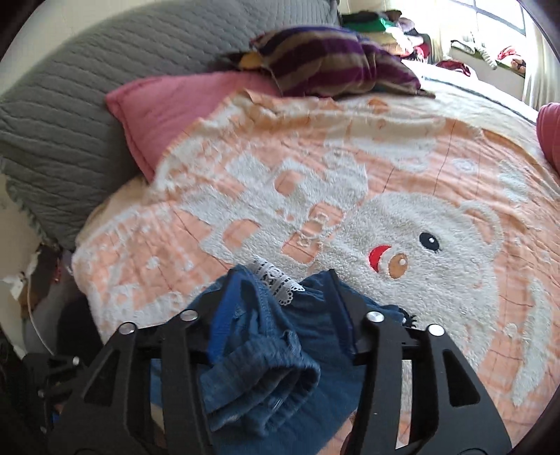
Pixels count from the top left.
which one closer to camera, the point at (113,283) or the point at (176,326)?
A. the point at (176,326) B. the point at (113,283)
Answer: A.
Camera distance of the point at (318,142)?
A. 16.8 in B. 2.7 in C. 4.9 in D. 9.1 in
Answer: A.
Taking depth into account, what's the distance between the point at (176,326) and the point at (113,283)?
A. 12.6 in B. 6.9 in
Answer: A.
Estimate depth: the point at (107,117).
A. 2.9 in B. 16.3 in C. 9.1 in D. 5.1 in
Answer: B.
